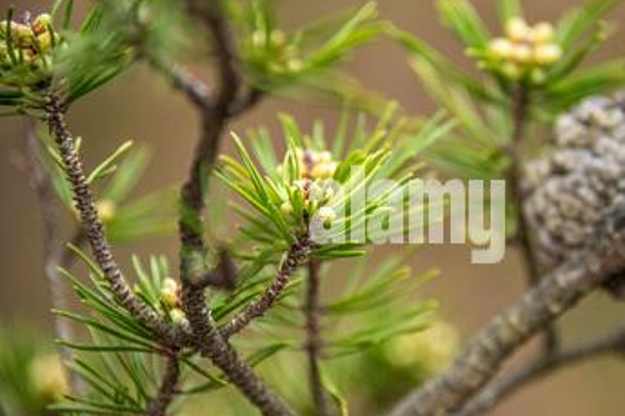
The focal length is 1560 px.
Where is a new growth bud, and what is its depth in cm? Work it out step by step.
Pixel: (522, 51)
Opposite edges: (478, 62), (556, 44)
Size in pixels = sqrt((556 - 478)^2 + (62 - 44)^2) = 80 px
Real size ≈ 1.6 cm
Depth = focal length * real size / size in pixels = 1560 * 1.6 / 80 = 31.2 cm
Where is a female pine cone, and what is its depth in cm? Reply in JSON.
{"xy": [616, 178], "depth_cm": 31.0}
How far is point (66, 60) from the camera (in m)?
0.253
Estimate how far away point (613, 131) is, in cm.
31.8
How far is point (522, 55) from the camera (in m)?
0.316
